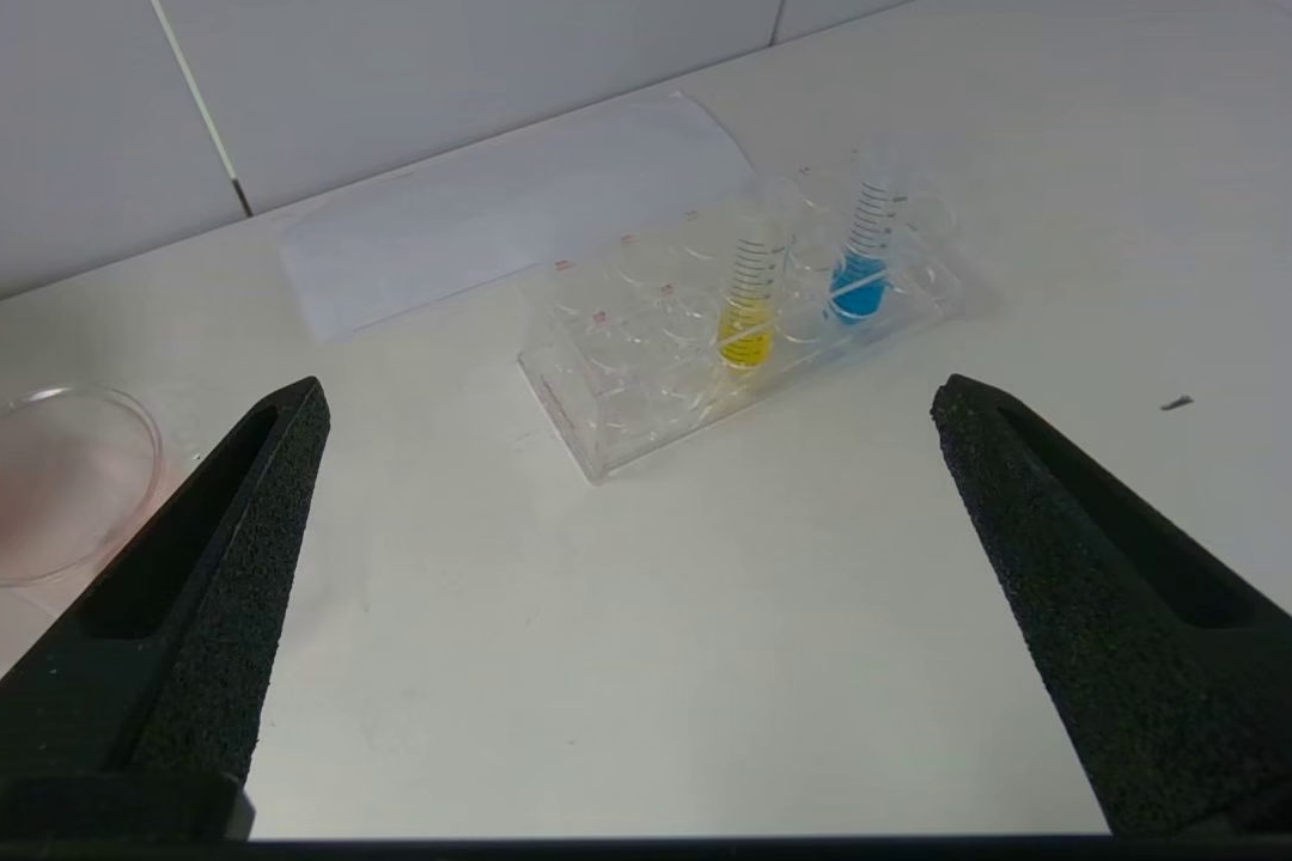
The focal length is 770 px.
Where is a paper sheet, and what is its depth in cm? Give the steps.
Pixel: (420, 234)
Endpoints: (292, 280), (723, 131)
Apparent size = √((723 − 292)² + (280 − 131)²) = 456 px
True size ≈ 30.3 cm
Depth = focal length × true size ÷ apparent size = 770 × 30.3 ÷ 456 = 51.2 cm
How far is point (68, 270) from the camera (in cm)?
45.4
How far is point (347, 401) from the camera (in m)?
0.417
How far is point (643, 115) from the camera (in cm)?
53.7
